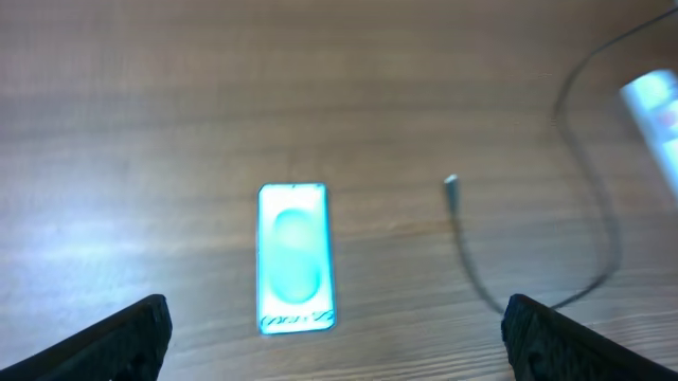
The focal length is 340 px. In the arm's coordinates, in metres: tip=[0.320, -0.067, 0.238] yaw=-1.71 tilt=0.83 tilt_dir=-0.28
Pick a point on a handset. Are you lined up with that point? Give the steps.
Handset: at (295, 257)
Spot straight below the gripper: (296, 319)
Gap right in the picture ~ -0.004 m
Gap up in the picture ~ 0.057 m
Picture right, in the arm's axes = (cos(yaw), sin(yaw)) = (cos(-1.71), sin(-1.71)) = (-0.139, -0.990)
Picture up, in the arm's axes = (-sin(yaw), cos(yaw)) = (0.990, -0.139)
Move = gap right * picture right + gap up * picture up = -0.004 * (-0.139, -0.990) + 0.057 * (0.990, -0.139) = (0.057, -0.004) m
New position = tip + move = (0.320, -0.067) + (0.057, -0.004) = (0.377, -0.071) m
Distance to move = sqrt(0.057**2 + (-0.004)**2) = 0.057 m
Lined up (within 0.02 m)? 0.057 >= 0.02, so no
